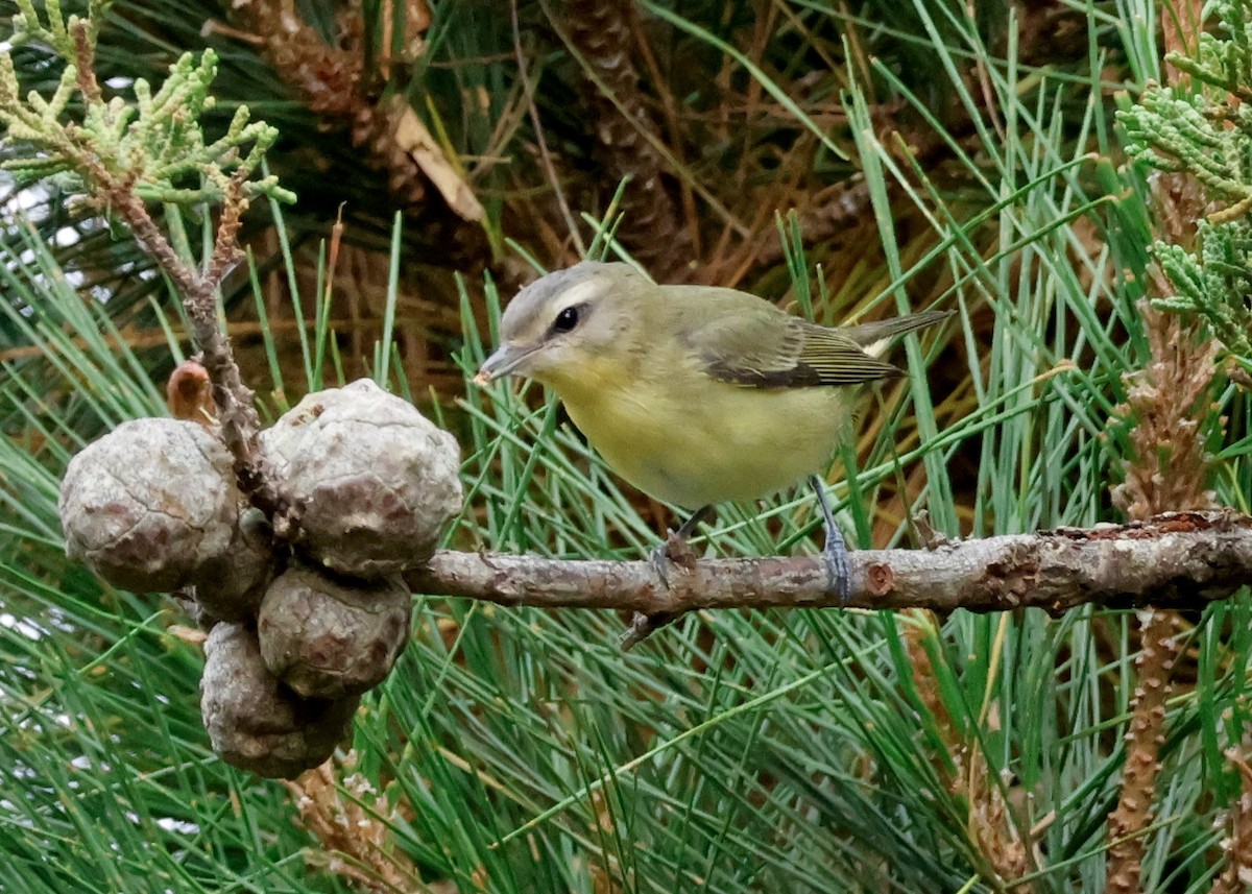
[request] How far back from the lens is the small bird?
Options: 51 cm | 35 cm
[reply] 51 cm
